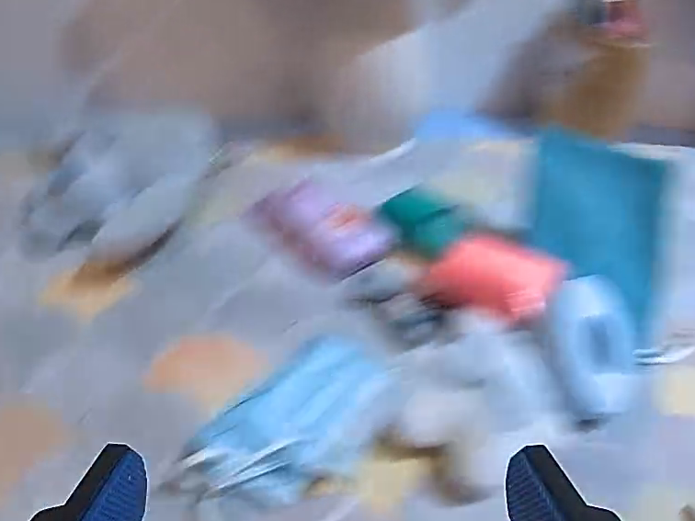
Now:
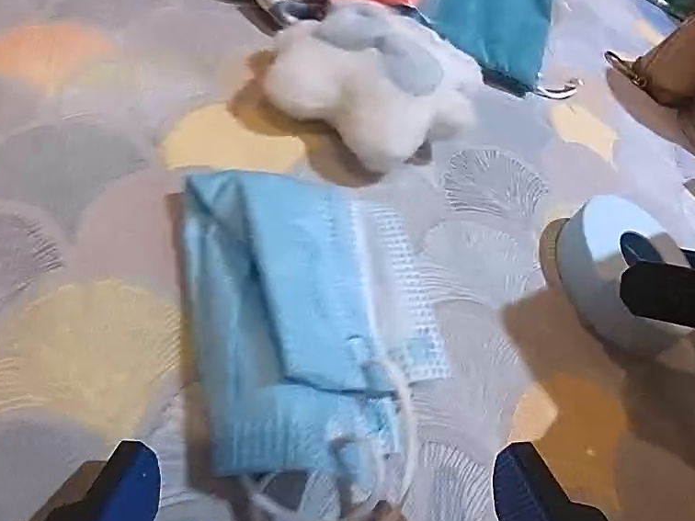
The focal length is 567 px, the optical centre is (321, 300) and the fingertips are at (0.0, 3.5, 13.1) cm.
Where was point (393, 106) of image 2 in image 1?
[489, 447]
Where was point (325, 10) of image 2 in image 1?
[447, 323]
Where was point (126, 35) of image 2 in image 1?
[275, 352]
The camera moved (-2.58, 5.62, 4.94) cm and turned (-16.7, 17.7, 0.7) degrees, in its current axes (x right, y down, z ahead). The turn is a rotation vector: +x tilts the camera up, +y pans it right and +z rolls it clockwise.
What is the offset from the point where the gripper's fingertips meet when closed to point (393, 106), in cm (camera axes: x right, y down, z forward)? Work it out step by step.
Same point in image 1: (489, 447)
Lens distortion: too large to triangulate
Depth by eye ≈ 18.3 cm
Right of the camera ≈ 2.4 cm
Down from the camera ≈ -6.6 cm
Offset = (right, down, depth) - fingertips = (2.4, -6.6, 18.3) - (0.0, 3.5, 13.1) = (2.4, -10.1, 5.2) cm
Would the fingertips close on that exact spot? no
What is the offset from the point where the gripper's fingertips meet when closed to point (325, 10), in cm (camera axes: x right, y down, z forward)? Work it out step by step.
Same point in image 1: (447, 323)
Lens distortion: too large to triangulate
Depth by eye ≈ 22.7 cm
Right of the camera ≈ 0.2 cm
Down from the camera ≈ -12.8 cm
Offset = (right, down, depth) - fingertips = (0.2, -12.8, 22.7) - (0.0, 3.5, 13.1) = (0.2, -16.3, 9.6) cm
Would the fingertips close on that exact spot? no
